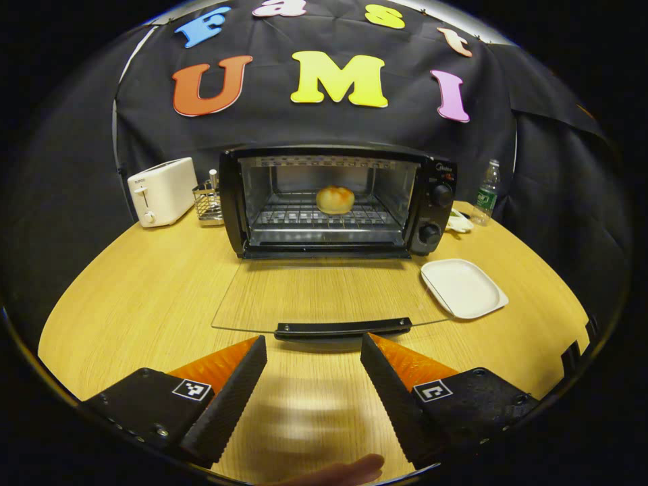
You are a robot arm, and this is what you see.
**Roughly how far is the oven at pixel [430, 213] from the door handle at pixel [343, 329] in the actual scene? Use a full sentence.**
Measured in 3D, the distance from the oven at pixel [430, 213] to the door handle at pixel [343, 329] is 0.216 metres.

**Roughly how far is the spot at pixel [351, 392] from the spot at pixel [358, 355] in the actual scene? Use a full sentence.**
Measured in 3D, the distance from the spot at pixel [351, 392] to the spot at pixel [358, 355] is 0.048 metres.

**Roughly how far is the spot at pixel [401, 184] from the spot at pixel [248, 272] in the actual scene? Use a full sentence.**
Measured in 3D, the distance from the spot at pixel [401, 184] to the spot at pixel [248, 272] is 0.277 metres.

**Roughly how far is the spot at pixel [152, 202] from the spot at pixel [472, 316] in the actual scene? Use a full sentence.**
Measured in 3D, the distance from the spot at pixel [152, 202] to the spot at pixel [472, 316] is 0.631 metres.

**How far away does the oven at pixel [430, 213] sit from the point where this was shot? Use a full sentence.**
The oven at pixel [430, 213] sits 0.281 metres from the camera.

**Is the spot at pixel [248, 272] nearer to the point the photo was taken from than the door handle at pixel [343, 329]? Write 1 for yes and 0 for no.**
0

